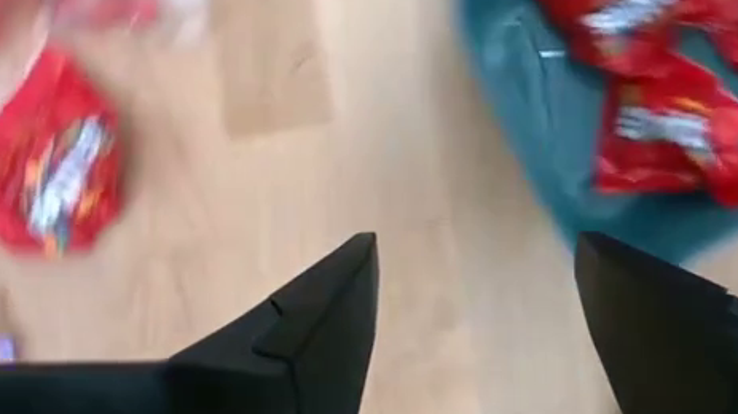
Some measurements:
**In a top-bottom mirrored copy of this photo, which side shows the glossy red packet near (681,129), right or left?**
Right.

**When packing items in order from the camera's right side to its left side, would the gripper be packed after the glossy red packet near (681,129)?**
Yes.

